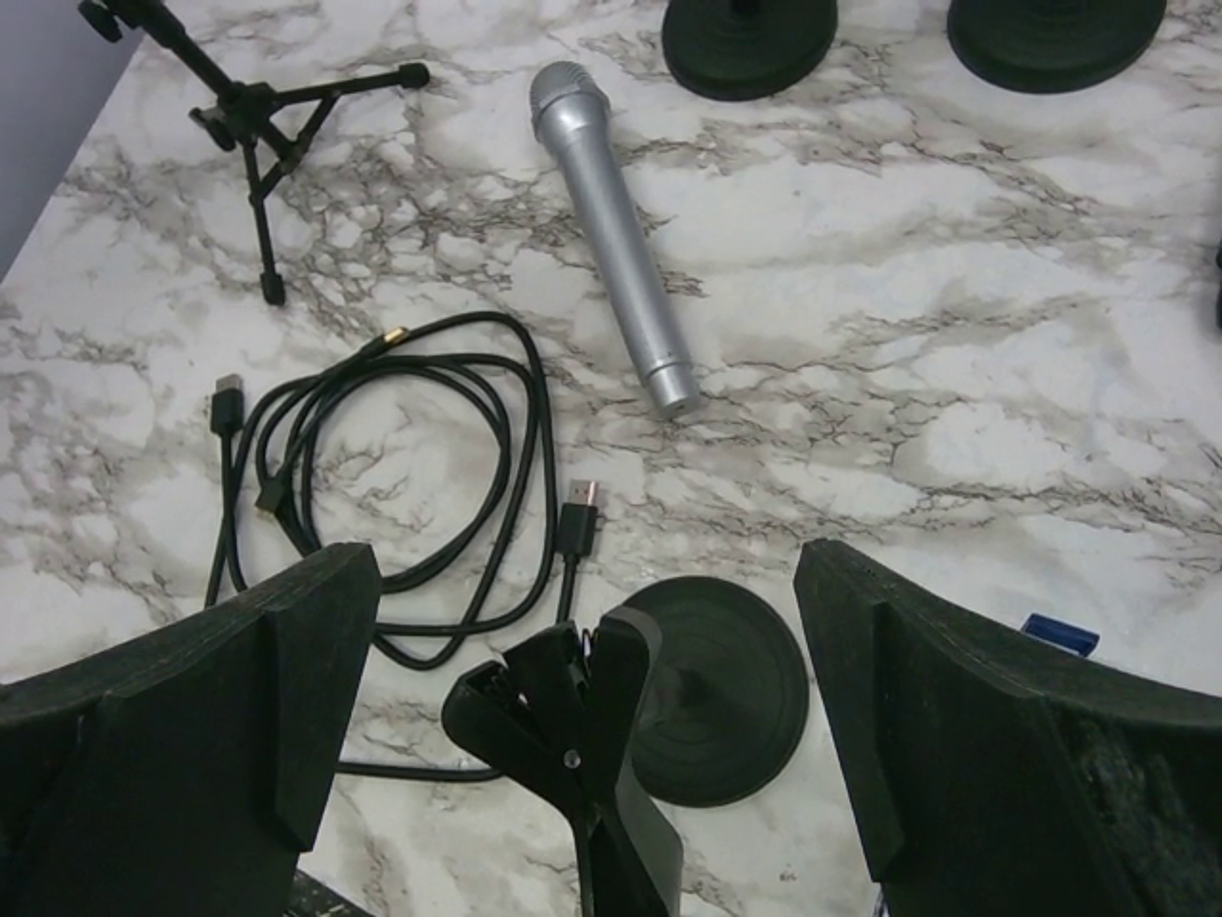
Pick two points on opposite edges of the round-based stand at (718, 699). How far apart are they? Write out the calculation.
True size ≈ 10.4 cm
Opposite edges: (713, 580), (724, 803)
Size in pixels = sqrt((724 - 713)^2 + (803 - 580)^2) = 223 px
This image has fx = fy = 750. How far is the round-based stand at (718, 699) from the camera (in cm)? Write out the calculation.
Depth = focal length * true size / size in pixels = 750 * 10.4 / 223 = 35.0 cm
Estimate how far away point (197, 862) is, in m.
0.086
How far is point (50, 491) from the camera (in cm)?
51.6
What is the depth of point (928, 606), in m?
0.104
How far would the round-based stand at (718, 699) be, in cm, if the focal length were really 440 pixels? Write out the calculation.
Depth = focal length * true size / size in pixels = 440 * 10.4 / 223 = 20.5 cm
